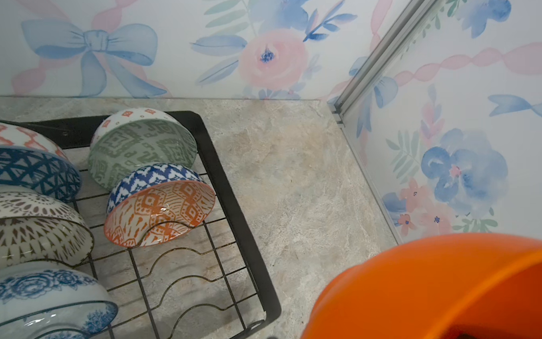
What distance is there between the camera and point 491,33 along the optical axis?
431mm

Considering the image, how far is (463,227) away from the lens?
480 mm

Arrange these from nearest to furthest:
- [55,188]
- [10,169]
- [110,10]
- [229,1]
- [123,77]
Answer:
[10,169], [55,188], [110,10], [229,1], [123,77]

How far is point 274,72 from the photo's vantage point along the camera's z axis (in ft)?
1.802

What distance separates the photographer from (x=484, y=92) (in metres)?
0.442

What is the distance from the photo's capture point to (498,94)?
16.75 inches

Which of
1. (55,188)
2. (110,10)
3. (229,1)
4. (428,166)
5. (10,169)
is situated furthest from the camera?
(428,166)

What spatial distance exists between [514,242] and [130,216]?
0.357m

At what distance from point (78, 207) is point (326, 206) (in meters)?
0.371

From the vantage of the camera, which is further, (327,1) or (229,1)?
(327,1)

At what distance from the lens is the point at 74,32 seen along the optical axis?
37.5 centimetres

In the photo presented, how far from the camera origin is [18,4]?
0.334 m

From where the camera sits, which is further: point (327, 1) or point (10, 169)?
point (327, 1)

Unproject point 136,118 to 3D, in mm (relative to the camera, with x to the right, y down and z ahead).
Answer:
(-139, -48, 302)

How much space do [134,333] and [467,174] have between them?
1.872 feet

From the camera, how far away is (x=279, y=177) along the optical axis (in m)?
0.490

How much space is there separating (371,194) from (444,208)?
145mm

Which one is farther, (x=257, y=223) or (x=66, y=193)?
(x=257, y=223)

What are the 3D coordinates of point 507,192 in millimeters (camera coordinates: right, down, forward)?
(399, 36, 417)

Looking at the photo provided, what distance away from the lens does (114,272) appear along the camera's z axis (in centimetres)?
30.8

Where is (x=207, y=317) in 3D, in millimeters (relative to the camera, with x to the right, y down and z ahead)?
(-79, 175, 328)

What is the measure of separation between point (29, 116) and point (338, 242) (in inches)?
18.77

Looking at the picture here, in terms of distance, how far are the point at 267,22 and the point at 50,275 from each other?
1.360 ft
